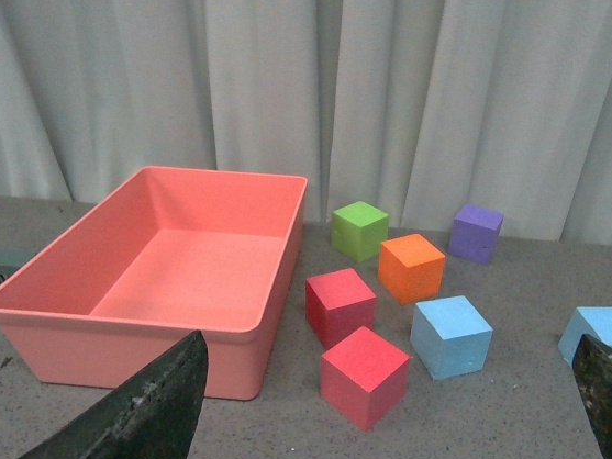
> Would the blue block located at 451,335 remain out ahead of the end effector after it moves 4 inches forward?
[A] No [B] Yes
[B] Yes
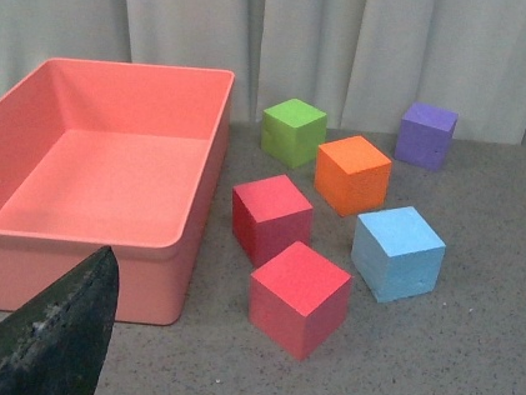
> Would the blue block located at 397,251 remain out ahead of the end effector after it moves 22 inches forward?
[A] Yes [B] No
[B] No
